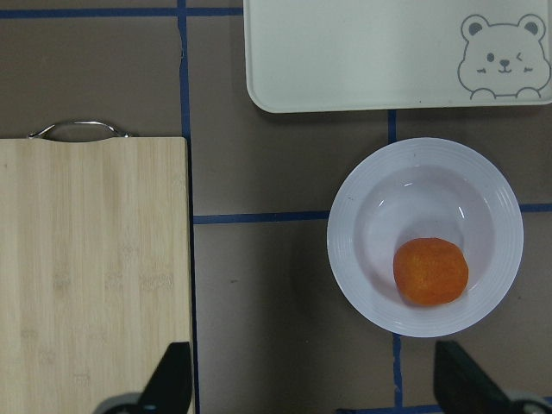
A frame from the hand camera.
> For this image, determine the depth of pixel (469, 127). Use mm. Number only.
480
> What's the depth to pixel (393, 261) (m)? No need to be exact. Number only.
0.46
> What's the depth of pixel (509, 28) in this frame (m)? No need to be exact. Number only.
0.48
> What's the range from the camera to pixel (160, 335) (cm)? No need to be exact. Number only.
46
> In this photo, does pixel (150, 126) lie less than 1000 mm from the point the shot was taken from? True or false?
True
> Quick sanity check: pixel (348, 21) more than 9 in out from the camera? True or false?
True
